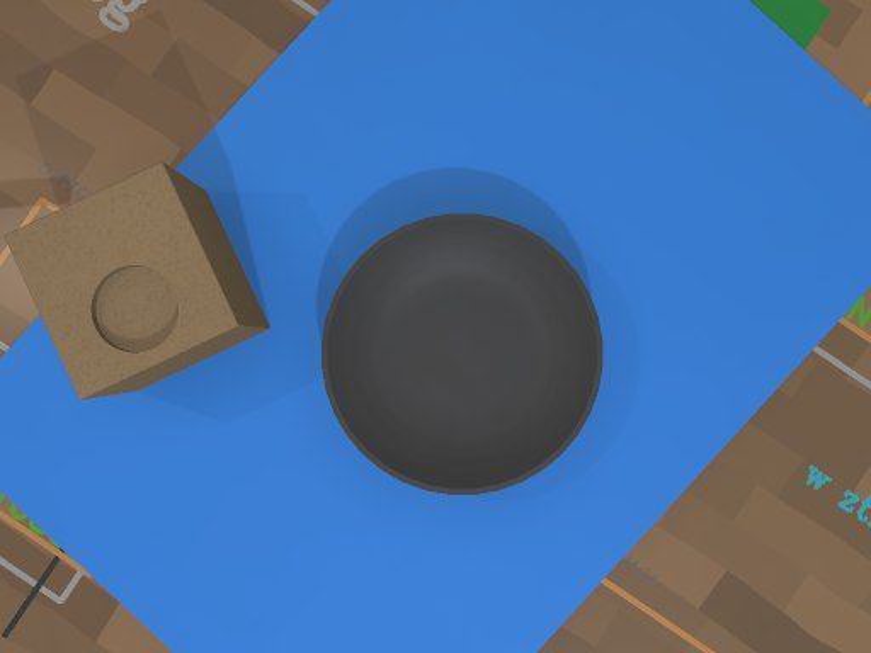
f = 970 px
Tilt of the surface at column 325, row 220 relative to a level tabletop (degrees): 0°
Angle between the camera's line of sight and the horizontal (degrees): 89°
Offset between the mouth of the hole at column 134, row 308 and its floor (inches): 0.2 in
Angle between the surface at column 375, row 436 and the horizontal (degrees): 46°
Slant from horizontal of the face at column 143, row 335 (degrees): 0°
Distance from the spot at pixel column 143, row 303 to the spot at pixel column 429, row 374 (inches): 5.6 in
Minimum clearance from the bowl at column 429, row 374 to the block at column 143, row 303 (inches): 1.1 in
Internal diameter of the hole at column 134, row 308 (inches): 1.5 in
